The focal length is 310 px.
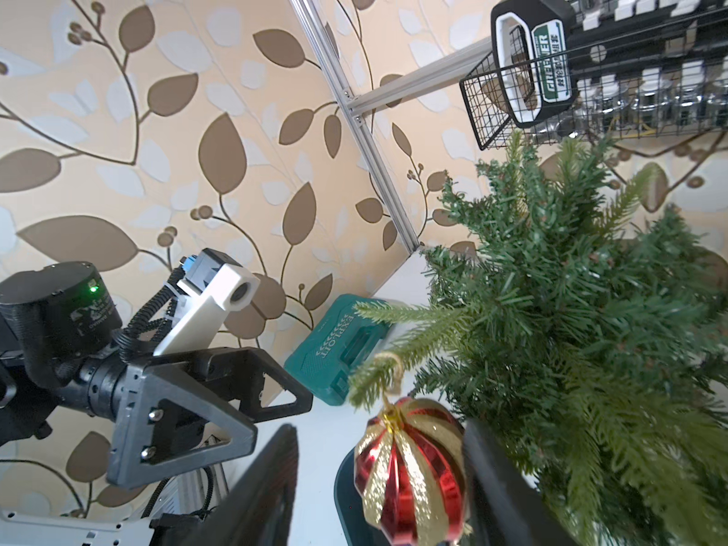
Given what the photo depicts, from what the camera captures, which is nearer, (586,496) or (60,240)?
(586,496)

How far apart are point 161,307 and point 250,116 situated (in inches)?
21.99

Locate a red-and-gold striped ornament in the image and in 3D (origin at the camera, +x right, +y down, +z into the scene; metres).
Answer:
(411, 467), at (0.021, 0.081, 0.137)

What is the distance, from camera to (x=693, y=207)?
401 millimetres

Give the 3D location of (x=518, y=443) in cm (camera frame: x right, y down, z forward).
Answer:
(10.1, 10.3, 19.8)

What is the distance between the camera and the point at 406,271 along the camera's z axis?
2.923 feet

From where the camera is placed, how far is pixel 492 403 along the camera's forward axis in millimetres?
223

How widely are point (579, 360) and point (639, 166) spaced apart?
0.378 m

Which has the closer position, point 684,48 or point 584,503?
point 584,503

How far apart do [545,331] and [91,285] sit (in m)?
0.347

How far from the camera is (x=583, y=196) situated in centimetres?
19.7

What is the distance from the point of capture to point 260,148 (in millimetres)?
712

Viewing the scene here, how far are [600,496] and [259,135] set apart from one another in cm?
77.2

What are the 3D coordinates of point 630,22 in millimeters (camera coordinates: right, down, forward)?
(209, -183, 231)

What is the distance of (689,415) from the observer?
0.484 ft

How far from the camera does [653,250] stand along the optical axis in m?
0.156

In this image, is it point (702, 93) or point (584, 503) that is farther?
point (702, 93)

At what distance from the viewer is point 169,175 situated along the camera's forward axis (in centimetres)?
62.9
